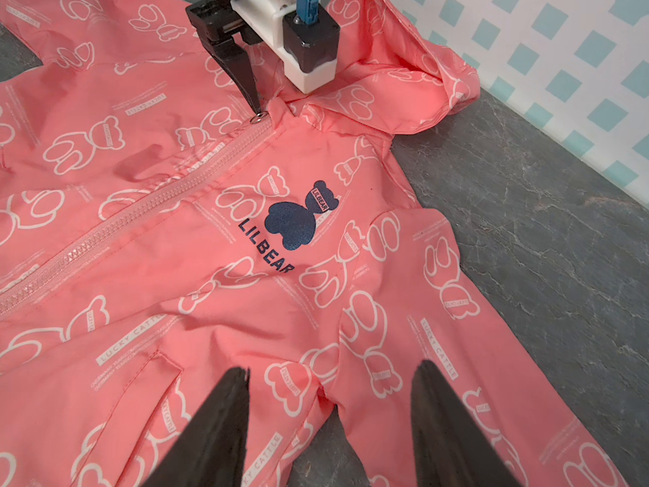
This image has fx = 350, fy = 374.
From the camera's view, the navy bear logo at <290, 221> is located, with respect to the hand, on the left.
Horizontally in the image, the navy bear logo at <290, 221> is, relative to the pink jacket at <95, 242>, to the right.
